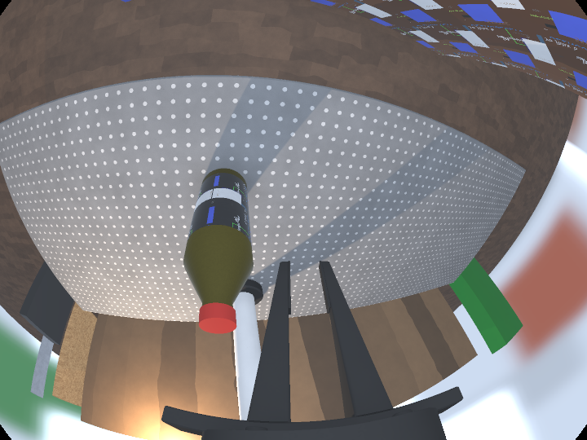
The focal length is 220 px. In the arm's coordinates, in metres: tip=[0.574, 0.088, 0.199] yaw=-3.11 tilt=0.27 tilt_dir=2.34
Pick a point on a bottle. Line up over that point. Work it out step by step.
Bottle: at (219, 248)
Where the gripper would land: (266, 143)
Gap right in the picture ≈ -0.056 m
Gap up in the picture ≈ -0.035 m
Picture right, in the arm's axes = (cos(yaw), sin(yaw)) = (cos(-3.11), sin(-3.11)) = (-1.000, -0.032)
Picture up, in the arm's axes = (-sin(yaw), cos(yaw)) = (0.032, -1.000)
Move = gap right × picture right + gap up × picture up = -0.056 × (-1.000, -0.032) + (-0.035) × (0.032, -1.000) = (0.055, 0.037) m
New position = tip + move = (0.574, 0.088) + (0.055, 0.037) = (0.629, 0.125) m
Length of the move = √(0.055² + 0.037²) = 0.066 m
Lined up to begin with (within 0.02 m)? 0.066 ≥ 0.02, so no
